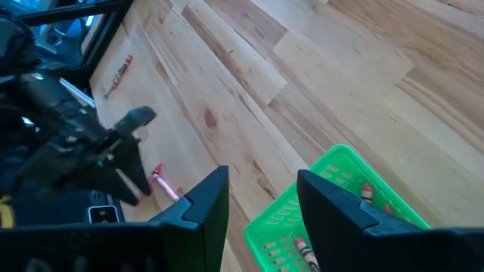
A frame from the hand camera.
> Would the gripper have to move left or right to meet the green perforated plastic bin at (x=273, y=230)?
My answer: right.
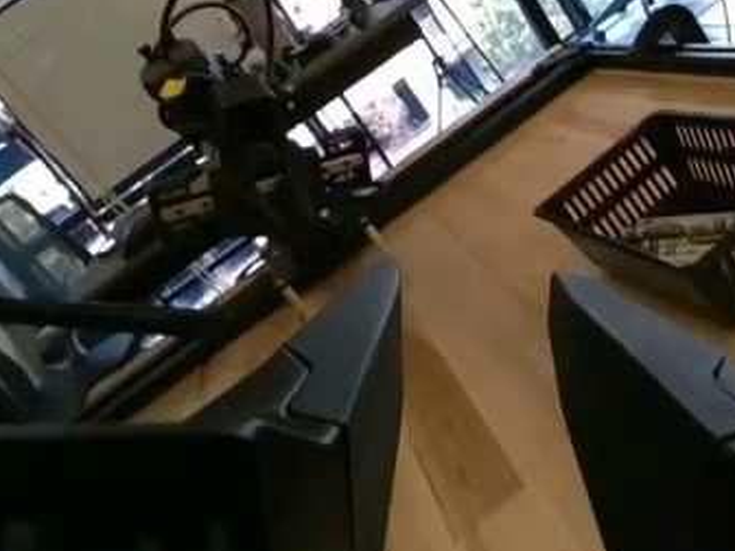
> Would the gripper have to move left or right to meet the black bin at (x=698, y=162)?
My answer: right.
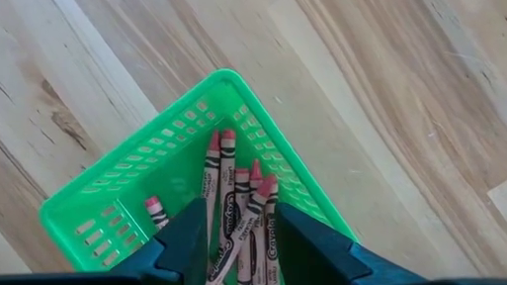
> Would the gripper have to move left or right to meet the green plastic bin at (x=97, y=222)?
My answer: left.
